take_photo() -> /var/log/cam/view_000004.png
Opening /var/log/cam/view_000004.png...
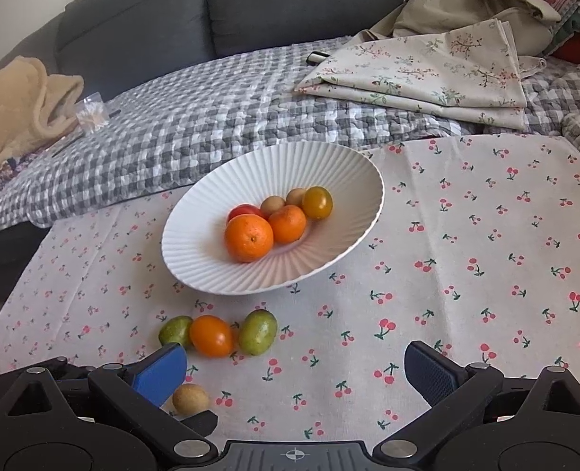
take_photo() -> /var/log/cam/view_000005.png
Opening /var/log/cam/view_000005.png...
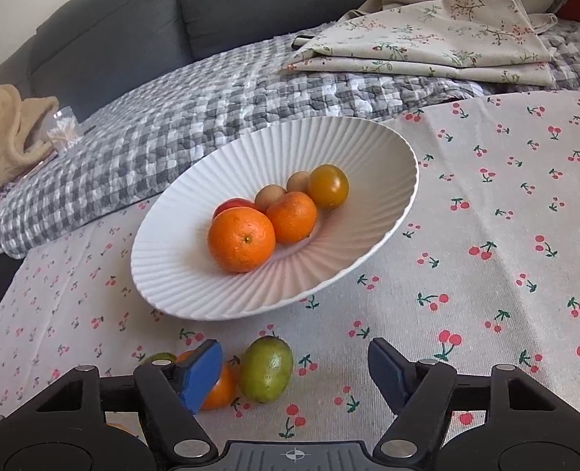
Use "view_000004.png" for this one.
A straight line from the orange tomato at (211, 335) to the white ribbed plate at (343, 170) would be 0.20 metres long.
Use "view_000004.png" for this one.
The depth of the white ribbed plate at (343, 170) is 0.35 metres.
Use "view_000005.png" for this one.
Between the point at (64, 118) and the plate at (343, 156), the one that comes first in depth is the plate at (343, 156).
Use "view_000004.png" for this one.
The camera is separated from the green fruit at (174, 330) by 0.27 metres.
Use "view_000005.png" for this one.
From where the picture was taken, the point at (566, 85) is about 0.27 metres away.
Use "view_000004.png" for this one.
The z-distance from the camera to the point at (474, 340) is 0.21 metres.
